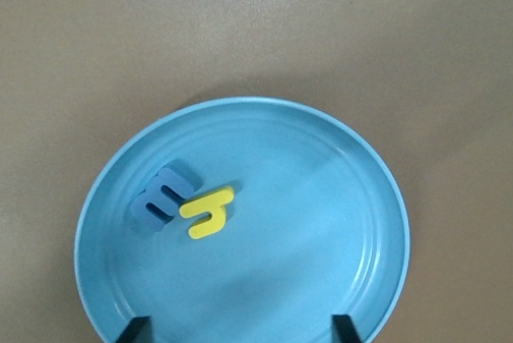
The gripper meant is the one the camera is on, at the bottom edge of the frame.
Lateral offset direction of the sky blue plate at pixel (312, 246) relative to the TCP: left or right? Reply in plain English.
Horizontally, the sky blue plate at pixel (312, 246) is offset from the gripper to the right.

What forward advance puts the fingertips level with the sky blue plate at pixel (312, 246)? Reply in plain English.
Ignoring sideways offset, the sky blue plate at pixel (312, 246) is ahead of the fingertips along the tool axis by 9.0 centimetres.

